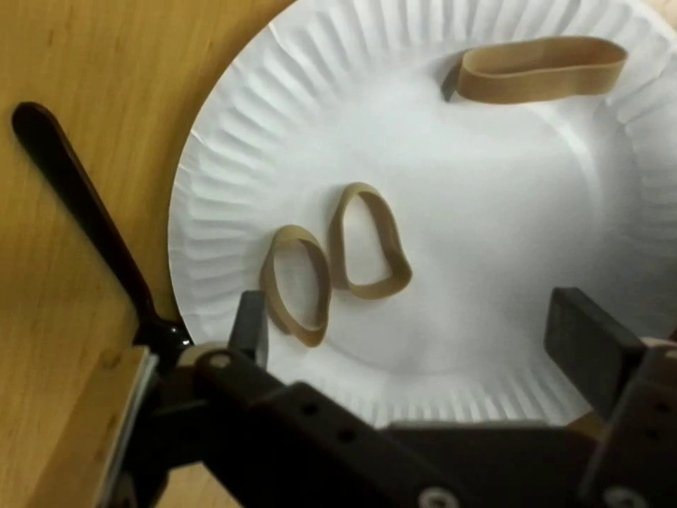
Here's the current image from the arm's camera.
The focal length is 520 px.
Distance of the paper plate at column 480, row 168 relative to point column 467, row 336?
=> 8.1 cm
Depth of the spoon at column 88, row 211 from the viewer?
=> 20.7 cm
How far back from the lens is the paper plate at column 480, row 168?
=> 21.7 cm
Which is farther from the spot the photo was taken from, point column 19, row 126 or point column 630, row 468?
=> point column 19, row 126
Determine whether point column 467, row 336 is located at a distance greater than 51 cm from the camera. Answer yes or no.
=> no
